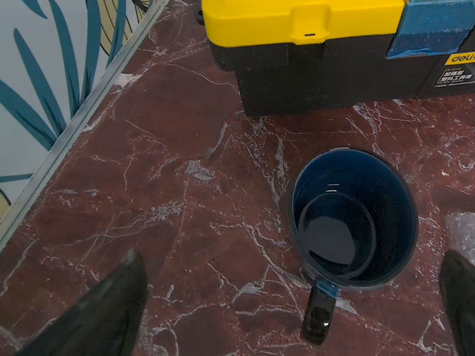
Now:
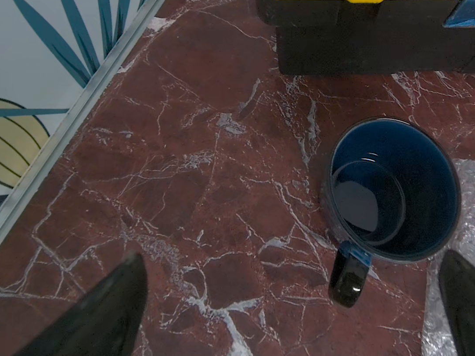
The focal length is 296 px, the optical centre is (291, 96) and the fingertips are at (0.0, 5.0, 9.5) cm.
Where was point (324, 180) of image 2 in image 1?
[288, 217]
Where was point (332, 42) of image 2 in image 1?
[289, 82]
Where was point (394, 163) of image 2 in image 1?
[357, 191]
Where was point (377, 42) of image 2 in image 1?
[330, 78]
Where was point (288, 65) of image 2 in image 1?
[252, 107]
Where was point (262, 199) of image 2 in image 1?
[233, 245]
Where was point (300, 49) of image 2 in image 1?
[260, 91]
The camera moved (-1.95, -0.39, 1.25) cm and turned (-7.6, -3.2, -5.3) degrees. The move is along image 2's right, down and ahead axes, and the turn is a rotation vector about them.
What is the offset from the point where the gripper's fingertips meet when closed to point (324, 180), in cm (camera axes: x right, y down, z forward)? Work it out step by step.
In image 1: (288, 217)
Lens distortion: small
Corrected for the turn = (288, 217) rotated by (7.6, 3.2, 5.3) degrees = (295, 173)
Disparity in x = 295 - 324 = -29 px
Pixels from centre = 295 - 291 = 4 px
Depth = (focal length · move right - pixels from centre · move ahead) / disparity = (296 · (-1.95) - 4 · 1.25) / (-29) = (-577.2 - 5) / (-29) = -582.2 / (-29) = 20.1 cm
Right of the camera ≈ 2.2 cm
Down from the camera ≈ 5.3 cm
Offset = (right, down, depth) - fingertips = (2.2, 5.3, 20.1) - (0.0, 5.0, 9.5) = (2.2, 0.3, 10.6) cm
Between the fingers? no
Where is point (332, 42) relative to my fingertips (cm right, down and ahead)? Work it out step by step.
In image 1: (289, 82)
Lens distortion: small
Corrected for the turn = (289, 82) rotated by (7.6, 3.2, 5.3) degrees = (309, 43)
Disparity in x = 309 - 332 = -23 px
Pixels from centre = 309 - 291 = 18 px
Depth = (focal length · move right - pixels from centre · move ahead) / disparity = (296 · (-1.95) - 18 · 1.25) / (-23) = (-577.2 - 22.5) / (-23) = -599.7 / (-23) = 26.1 cm
Right of the camera ≈ 3.6 cm
Down from the camera ≈ -4.5 cm
Offset = (right, down, depth) - fingertips = (3.6, -4.5, 26.1) - (0.0, 5.0, 9.5) = (3.6, -9.5, 16.6) cm
Between the fingers? no
